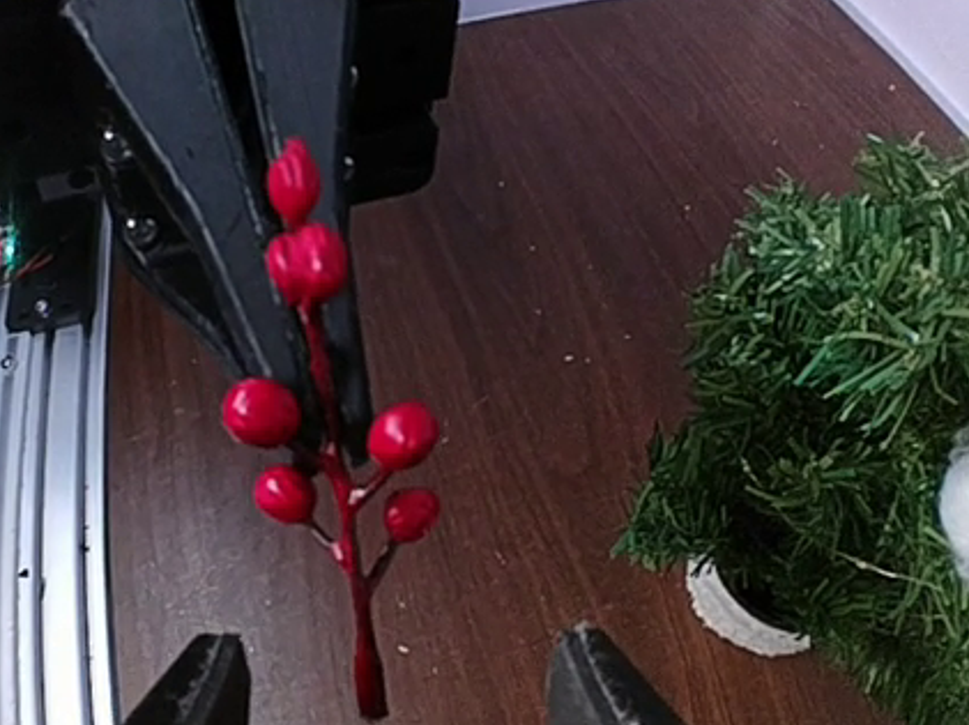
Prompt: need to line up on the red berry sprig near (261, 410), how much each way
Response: Slide 16 millimetres left and 35 millimetres up.

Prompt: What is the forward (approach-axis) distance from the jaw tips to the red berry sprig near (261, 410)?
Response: Around 11 millimetres forward.

